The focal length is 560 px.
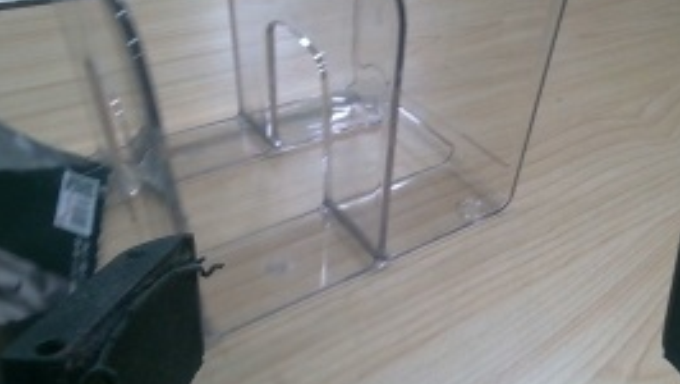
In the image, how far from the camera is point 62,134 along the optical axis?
1.049 feet

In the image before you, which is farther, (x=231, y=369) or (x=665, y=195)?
(x=665, y=195)

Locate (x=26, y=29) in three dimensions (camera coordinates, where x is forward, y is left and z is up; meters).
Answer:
(0.423, 0.226, 0.117)

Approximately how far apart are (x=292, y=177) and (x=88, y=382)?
8.97 inches

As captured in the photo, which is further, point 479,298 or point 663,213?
point 663,213

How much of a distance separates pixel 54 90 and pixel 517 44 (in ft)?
0.909

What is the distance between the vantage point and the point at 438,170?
29.8cm

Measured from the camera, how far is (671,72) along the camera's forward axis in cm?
40.9

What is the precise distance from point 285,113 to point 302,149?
0.074 feet

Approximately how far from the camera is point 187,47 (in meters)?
0.406

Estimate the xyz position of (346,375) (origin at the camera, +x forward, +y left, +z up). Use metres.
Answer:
(0.201, -0.003, -0.068)

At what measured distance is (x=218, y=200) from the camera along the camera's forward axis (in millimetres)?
275

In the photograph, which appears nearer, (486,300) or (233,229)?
(486,300)

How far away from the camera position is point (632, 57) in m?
0.428

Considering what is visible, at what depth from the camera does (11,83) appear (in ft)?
1.192

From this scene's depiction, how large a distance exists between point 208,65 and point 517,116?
222 millimetres

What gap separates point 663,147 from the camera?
0.327m
